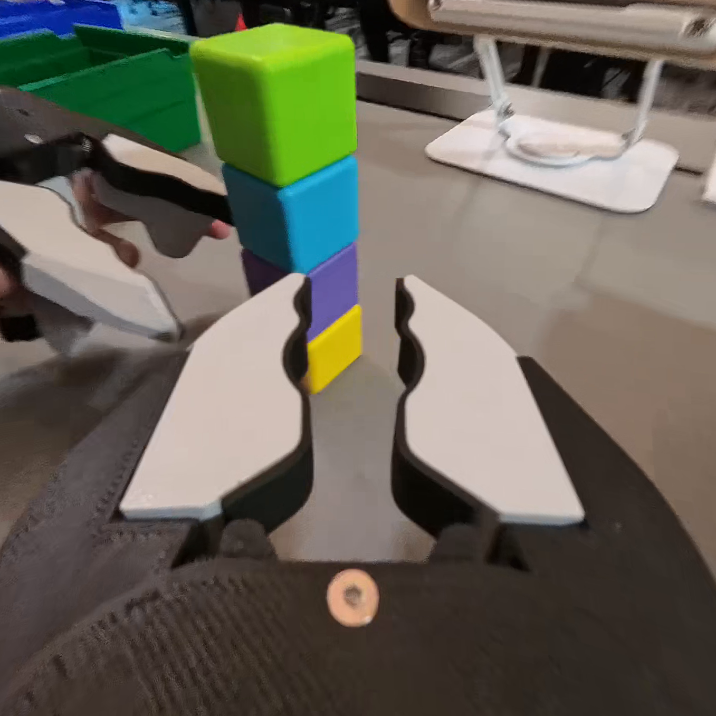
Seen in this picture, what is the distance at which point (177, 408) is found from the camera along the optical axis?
0.270 ft

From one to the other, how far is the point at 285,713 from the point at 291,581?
0.039 feet

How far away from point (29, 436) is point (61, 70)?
502 millimetres

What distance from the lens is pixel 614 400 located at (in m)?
0.239

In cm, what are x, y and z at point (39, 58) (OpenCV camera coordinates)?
(-37.5, -35.6, 45.2)

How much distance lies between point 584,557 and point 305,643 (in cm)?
3.9

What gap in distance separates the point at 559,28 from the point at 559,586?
14.77 inches

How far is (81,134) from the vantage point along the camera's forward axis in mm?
192

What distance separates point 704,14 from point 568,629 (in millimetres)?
358

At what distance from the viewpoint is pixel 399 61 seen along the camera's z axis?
8.753 feet

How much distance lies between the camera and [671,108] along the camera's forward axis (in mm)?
2309

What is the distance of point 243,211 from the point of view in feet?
0.556

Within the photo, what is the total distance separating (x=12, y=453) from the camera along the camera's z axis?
0.224 m

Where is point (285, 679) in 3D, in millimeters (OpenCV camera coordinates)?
(-8, 32, 49)

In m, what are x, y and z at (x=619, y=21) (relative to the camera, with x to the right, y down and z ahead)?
(0.176, -0.228, 0.258)

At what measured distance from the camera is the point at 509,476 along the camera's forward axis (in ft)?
0.239

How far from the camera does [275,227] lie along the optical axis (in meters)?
0.162
